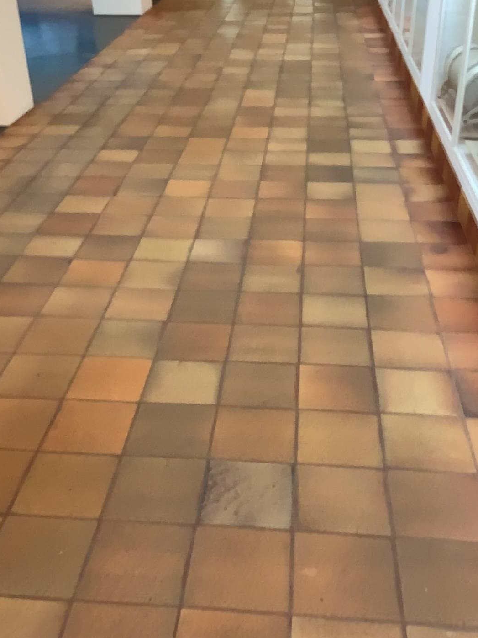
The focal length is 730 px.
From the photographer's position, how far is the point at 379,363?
2525 mm

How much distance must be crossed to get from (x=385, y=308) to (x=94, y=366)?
113 cm

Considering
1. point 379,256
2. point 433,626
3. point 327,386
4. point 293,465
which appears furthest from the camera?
point 379,256

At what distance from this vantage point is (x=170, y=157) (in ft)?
14.3

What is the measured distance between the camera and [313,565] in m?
1.79

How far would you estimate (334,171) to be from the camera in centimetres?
414

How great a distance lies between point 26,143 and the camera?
185 inches

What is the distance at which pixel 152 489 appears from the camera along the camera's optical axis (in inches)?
79.5

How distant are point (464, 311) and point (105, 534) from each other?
1.63m

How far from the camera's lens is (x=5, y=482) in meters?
2.05

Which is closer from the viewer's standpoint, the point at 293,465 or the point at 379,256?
the point at 293,465

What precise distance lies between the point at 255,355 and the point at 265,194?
59.0 inches

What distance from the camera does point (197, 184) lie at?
3990mm

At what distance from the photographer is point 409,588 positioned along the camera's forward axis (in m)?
1.73

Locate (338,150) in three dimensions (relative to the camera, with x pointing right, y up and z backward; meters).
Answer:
(0.60, 1.02, -4.43)

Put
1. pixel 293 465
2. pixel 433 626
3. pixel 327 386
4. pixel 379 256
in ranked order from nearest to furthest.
1. pixel 433 626
2. pixel 293 465
3. pixel 327 386
4. pixel 379 256

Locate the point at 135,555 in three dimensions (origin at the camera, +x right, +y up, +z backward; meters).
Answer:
(-0.26, -0.58, -1.82)

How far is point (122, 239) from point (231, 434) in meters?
1.48

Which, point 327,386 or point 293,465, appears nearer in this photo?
point 293,465

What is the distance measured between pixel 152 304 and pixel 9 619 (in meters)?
1.43

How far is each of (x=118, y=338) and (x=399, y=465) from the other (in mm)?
1123

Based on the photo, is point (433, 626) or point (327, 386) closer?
point (433, 626)

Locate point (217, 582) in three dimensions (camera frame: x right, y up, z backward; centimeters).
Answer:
(-5, -62, -175)
